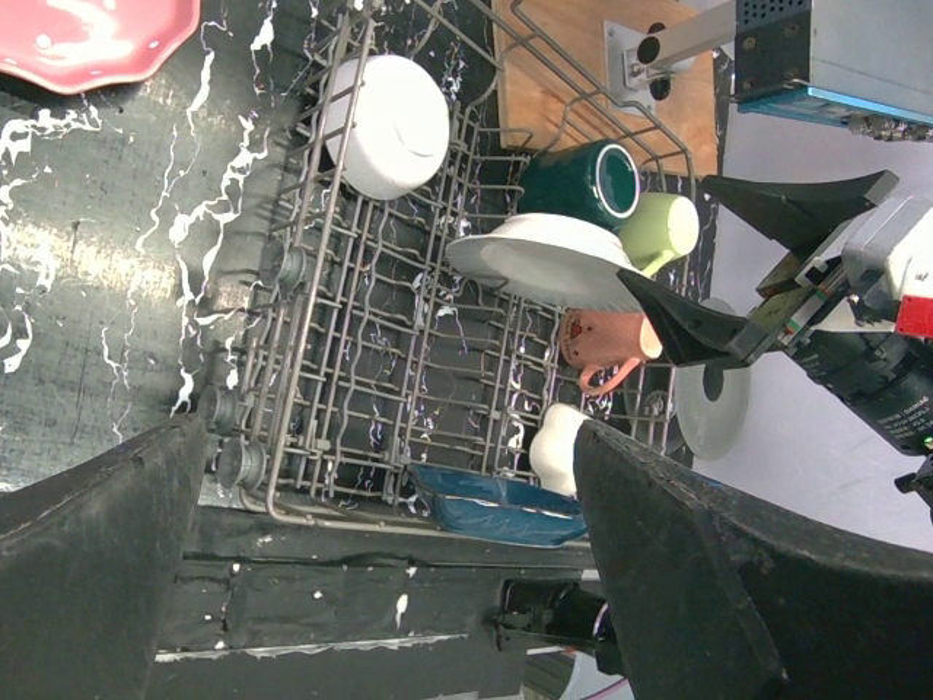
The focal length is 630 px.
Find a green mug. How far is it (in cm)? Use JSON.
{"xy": [578, 181], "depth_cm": 57.5}
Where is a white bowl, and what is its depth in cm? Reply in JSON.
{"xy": [401, 124], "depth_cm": 46.0}
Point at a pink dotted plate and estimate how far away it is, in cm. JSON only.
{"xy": [75, 44], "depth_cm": 37.7}
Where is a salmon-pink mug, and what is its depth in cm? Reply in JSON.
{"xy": [607, 339], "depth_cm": 63.4}
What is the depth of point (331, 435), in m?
0.505
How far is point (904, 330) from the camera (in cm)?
29.0
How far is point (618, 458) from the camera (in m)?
0.121
